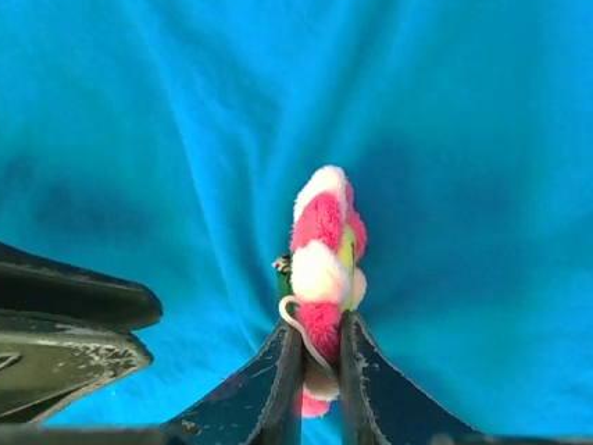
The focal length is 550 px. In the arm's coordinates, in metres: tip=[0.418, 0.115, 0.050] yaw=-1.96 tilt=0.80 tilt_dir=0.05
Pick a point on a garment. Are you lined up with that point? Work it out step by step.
Garment: pixel (542, 92)
Going straight down, the gripper lands at: (361, 298)
Offset right in the image ≈ 0.051 m
Offset up in the image ≈ 0.062 m
Image right, in the arm's axes = (cos(yaw), sin(yaw)) = (cos(-1.96), sin(-1.96)) = (-0.379, -0.925)
Image up, in the arm's axes = (-sin(yaw), cos(yaw)) = (0.925, -0.379)
Move = offset right · image right + offset up · image up = 0.051 · (-0.379, -0.925) + 0.062 · (0.925, -0.379) = (0.038, -0.071) m
New position = tip + move = (0.418, 0.115) + (0.038, -0.071) = (0.456, 0.044) m
Distance to move = √(0.038² + (-0.071)²) = 0.081 m
Lined up (within 0.02 m)? 0.081 ≥ 0.02, so no
